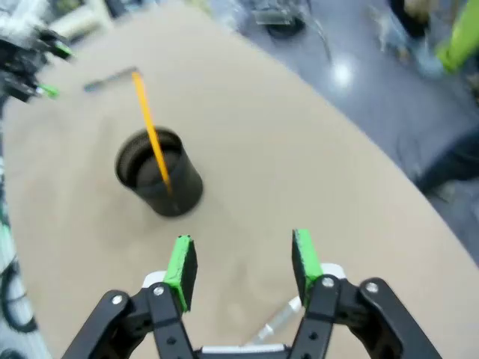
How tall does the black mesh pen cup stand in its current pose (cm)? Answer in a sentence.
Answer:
It's 9.3 cm tall.
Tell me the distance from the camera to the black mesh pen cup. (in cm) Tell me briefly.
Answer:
Maybe 32.3 cm.
